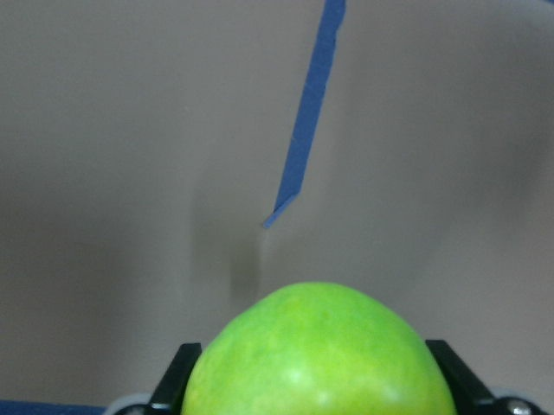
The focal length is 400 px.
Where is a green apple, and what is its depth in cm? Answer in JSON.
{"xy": [318, 349], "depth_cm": 12.1}
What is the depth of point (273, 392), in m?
0.114
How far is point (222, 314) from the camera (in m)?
0.185
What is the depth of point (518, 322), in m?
0.222
